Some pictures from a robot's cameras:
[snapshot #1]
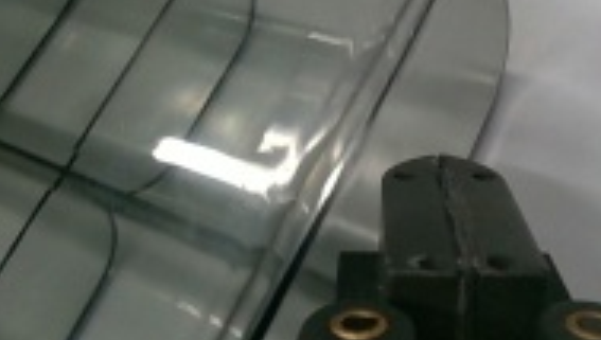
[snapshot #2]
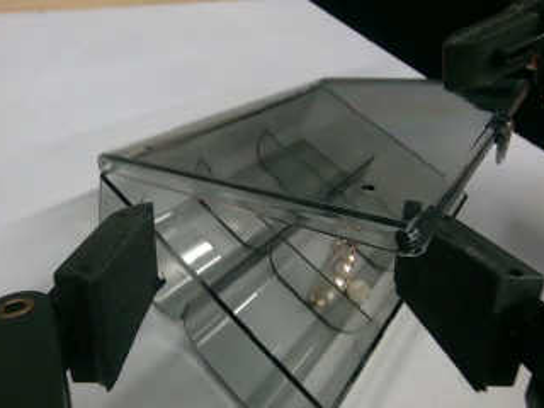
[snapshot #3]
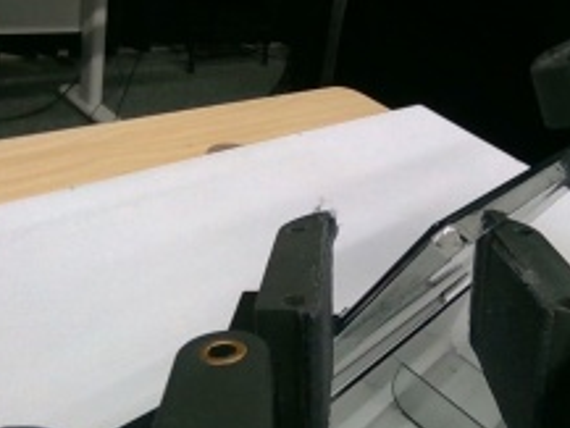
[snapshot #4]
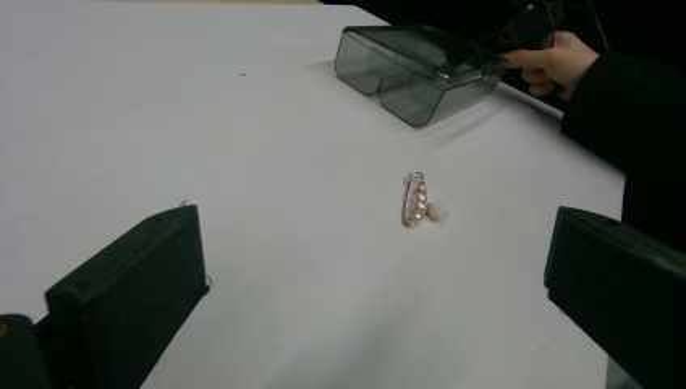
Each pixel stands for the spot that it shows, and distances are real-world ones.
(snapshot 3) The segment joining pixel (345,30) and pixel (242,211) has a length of 45.7 inches.
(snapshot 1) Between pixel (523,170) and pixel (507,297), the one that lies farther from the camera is pixel (523,170).
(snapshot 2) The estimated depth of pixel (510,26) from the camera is 6.8 inches.
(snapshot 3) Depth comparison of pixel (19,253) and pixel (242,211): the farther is pixel (242,211).
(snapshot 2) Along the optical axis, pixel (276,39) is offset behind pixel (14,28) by 6.1 inches.
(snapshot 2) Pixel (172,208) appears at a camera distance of 8.1 inches.
